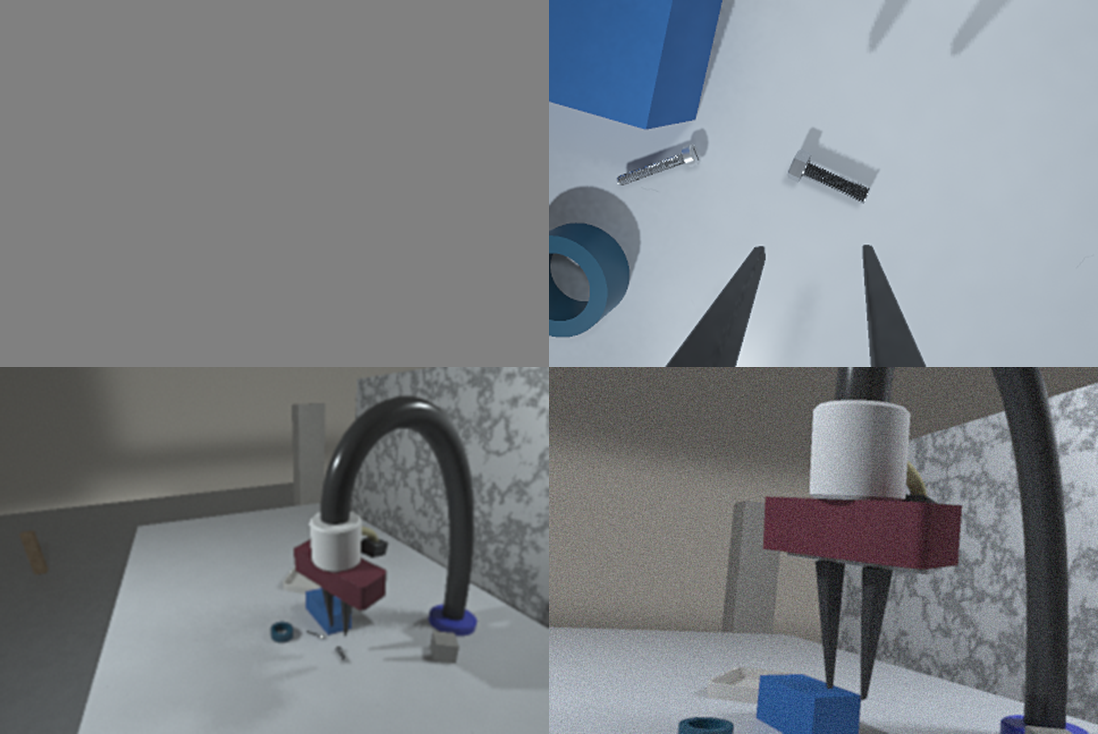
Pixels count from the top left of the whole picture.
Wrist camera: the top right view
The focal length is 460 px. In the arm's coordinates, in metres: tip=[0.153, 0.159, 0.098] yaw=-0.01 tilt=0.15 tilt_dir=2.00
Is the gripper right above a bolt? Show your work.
Bolt: pixel (825, 177)
Spot straight below the gripper: (832, 200)
Error right in the image ≈ -0.002 m
Error up in the image ≈ 0.012 m
Image right, in the arm's axes = (cos(yaw), sin(yaw)) = (cos(-0.01), sin(-0.01)) = (1.000, -0.010)
Image up, in the arm's axes = (-sin(yaw), cos(yaw)) = (0.010, 1.000)
Move = error right · image right + error up · image up = -0.002 · (1.000, -0.010) + 0.012 · (0.010, 1.000) = (-0.002, 0.012) m
New position = tip + move = (0.153, 0.159) + (-0.002, 0.012) = (0.151, 0.171) m
Distance to move = √((-0.002)² + 0.012²) = 0.012 m
Lined up (within 0.02 m)? 0.012 < 0.02, so yes
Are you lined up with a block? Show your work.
Block: pixel (562, 21)
Spot straight below the gripper: (832, 200)
Error right in the image ≈ -0.089 m
Error up in the image ≈ 0.074 m
Image right, in the arm's axes = (cos(yaw), sin(yaw)) = (cos(-0.01), sin(-0.01)) = (1.000, -0.010)
Image up, in the arm's axes = (-sin(yaw), cos(yaw)) = (0.010, 1.000)
Move = error right · image right + error up · image up = -0.089 · (1.000, -0.010) + 0.074 · (0.010, 1.000) = (-0.088, 0.075) m
New position = tip + move = (0.153, 0.159) + (-0.088, 0.075) = (0.065, 0.234) m
Distance to move = √((-0.088)² + 0.075²) = 0.116 m
Lined up (within 0.02 m)? 0.116 ≥ 0.02, so no
